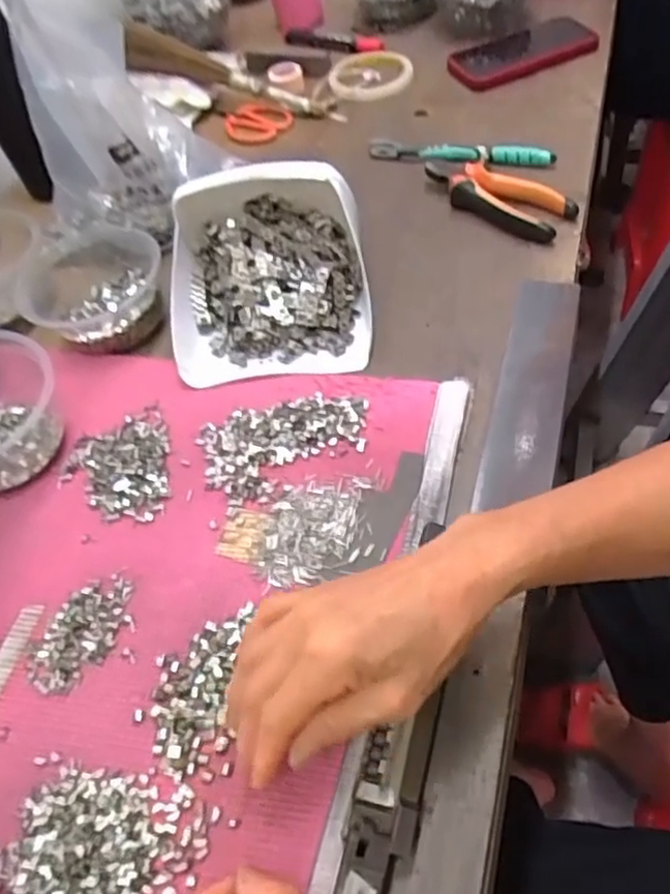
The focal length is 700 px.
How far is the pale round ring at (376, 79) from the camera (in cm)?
82.7
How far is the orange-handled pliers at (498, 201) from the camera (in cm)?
64.6
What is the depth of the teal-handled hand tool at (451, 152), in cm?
68.5
